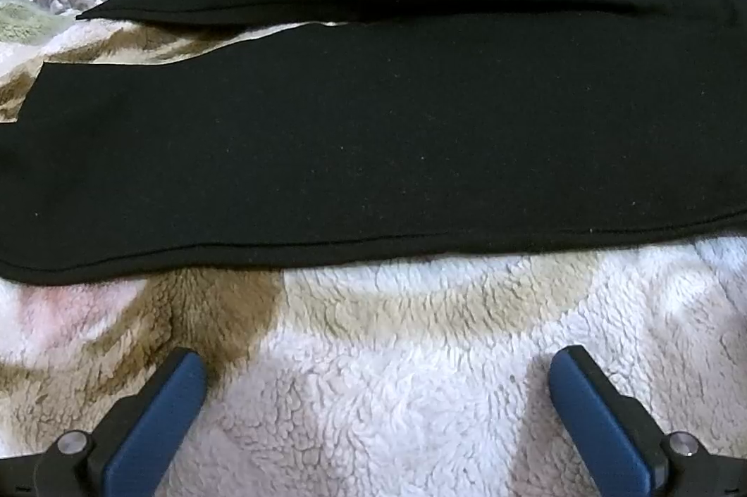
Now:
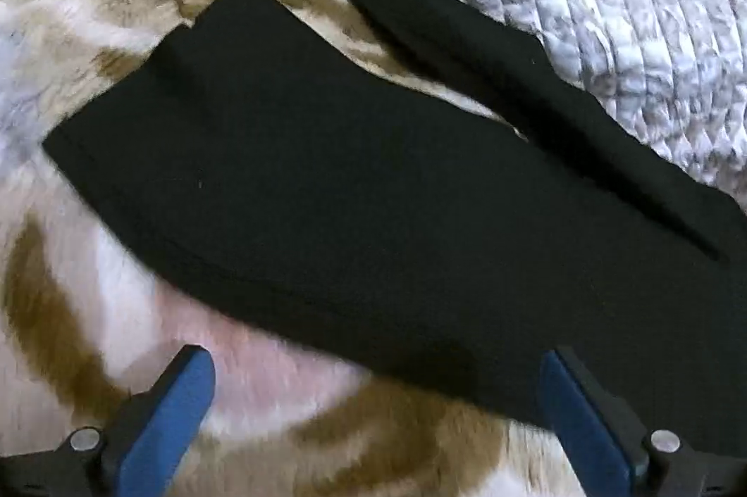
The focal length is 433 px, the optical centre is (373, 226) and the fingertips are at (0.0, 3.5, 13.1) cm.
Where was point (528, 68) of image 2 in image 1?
out of view
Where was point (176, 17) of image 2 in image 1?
[2, 122]
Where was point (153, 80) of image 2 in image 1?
out of view
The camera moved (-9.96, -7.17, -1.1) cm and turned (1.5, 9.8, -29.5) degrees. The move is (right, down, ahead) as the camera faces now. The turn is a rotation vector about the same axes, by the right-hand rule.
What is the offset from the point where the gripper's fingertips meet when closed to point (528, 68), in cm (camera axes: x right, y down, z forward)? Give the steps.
Same point in image 1: out of view, so can't triangulate
Depth ≈ 27.7 cm
Right of the camera ≈ 10.9 cm
Down from the camera ≈ -11.1 cm
Offset = (right, down, depth) − fingertips = (10.9, -11.1, 27.7) − (0.0, 3.5, 13.1) = (10.9, -14.6, 14.6) cm
Between the fingers? no
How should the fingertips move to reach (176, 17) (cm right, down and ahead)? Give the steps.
Same point in image 1: (2, 122)
Lens distortion: too large to triangulate
Depth ≈ 15.5 cm
Right of the camera ≈ -8.4 cm
Down from the camera ≈ -8.9 cm
Offset = (right, down, depth) − fingertips = (-8.4, -8.9, 15.5) − (0.0, 3.5, 13.1) = (-8.4, -12.4, 2.4) cm
Between the fingers? no
